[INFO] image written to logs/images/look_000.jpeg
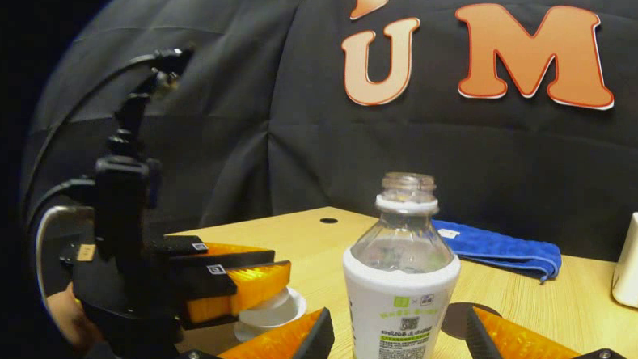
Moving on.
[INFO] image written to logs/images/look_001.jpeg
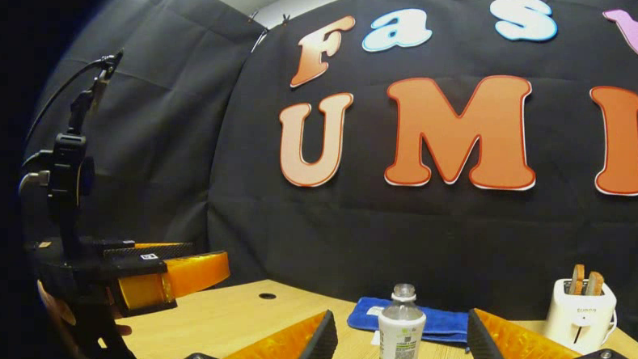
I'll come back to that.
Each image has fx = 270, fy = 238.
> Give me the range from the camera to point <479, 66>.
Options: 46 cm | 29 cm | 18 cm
46 cm
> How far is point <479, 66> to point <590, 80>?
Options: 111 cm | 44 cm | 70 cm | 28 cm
28 cm
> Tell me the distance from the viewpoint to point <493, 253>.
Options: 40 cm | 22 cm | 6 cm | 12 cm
40 cm
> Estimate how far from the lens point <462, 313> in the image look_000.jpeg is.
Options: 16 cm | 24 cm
24 cm
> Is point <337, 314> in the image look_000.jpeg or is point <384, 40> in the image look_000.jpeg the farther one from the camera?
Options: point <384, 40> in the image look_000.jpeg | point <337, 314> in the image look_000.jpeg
point <384, 40> in the image look_000.jpeg
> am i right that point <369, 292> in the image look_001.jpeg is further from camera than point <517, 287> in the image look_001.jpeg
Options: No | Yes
Yes
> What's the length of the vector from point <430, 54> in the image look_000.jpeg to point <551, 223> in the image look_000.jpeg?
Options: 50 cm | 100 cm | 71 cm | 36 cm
50 cm
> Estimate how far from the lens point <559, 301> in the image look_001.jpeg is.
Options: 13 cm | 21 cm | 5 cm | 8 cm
21 cm
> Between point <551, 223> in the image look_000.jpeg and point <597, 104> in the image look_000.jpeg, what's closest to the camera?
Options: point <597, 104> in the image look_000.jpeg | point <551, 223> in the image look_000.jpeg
point <597, 104> in the image look_000.jpeg
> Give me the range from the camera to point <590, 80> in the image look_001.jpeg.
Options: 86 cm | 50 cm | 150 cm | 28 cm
28 cm
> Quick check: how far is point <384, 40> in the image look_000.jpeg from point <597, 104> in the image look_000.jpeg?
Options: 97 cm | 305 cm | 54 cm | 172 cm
54 cm
